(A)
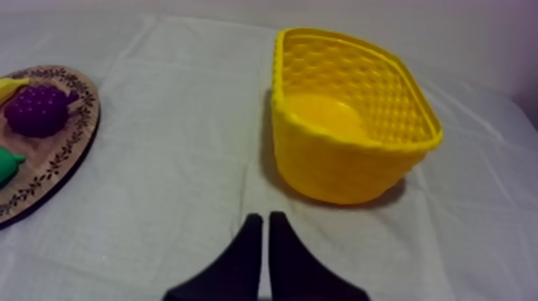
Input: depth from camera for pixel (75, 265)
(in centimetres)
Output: 22.1
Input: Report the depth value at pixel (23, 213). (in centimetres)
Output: 23.6
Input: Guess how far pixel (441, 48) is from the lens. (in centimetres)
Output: 60.2
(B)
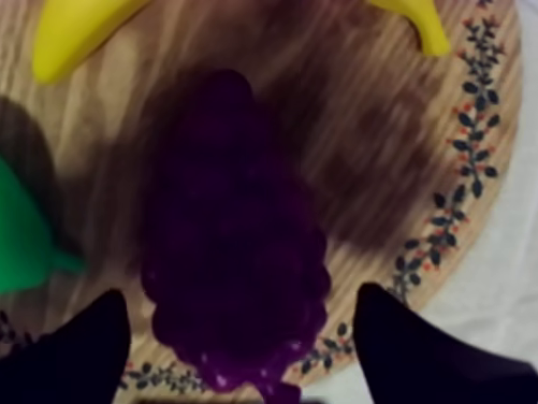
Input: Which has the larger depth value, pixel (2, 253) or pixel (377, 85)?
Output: pixel (377, 85)
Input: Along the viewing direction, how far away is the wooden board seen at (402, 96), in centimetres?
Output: 15.2
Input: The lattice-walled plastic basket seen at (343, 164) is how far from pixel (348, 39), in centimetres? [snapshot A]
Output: 21.6
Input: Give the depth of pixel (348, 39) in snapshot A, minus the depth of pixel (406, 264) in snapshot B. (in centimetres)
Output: 22.6
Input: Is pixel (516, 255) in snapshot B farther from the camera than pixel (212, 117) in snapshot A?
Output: nope
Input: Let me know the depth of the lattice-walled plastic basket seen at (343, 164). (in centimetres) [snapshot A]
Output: 26.8
